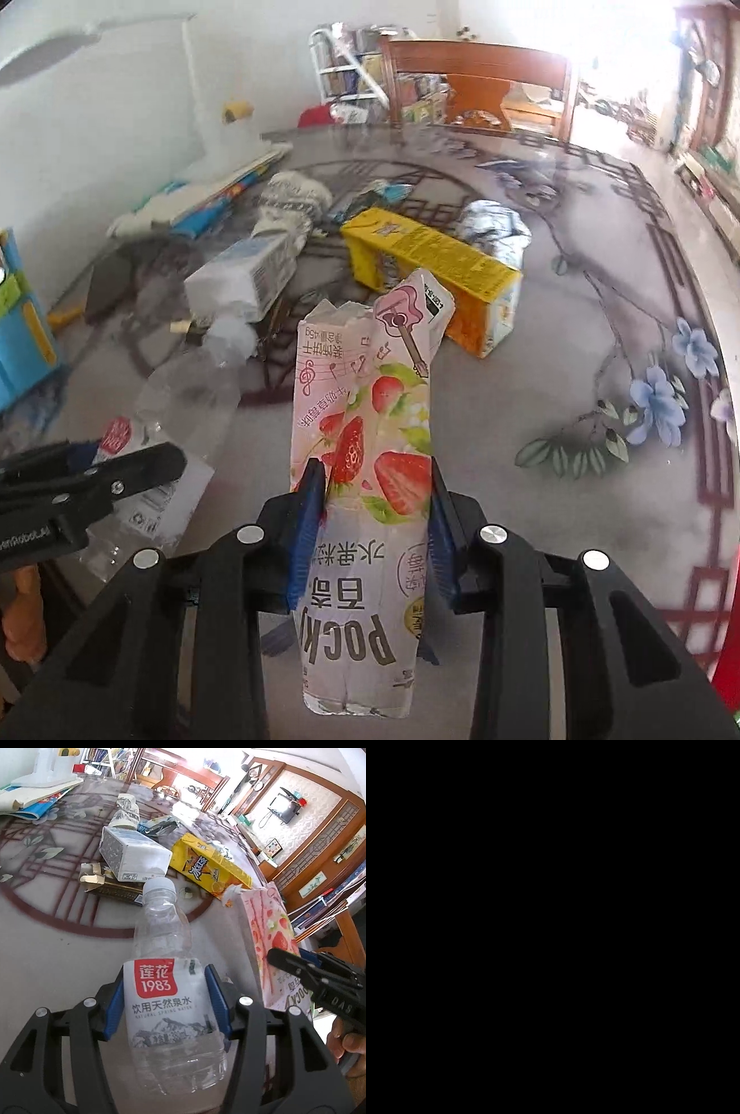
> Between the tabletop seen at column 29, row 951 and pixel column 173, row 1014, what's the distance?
139 millimetres.
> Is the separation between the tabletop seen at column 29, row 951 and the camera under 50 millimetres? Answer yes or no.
No.
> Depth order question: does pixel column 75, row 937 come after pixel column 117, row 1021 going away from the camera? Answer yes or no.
Yes.
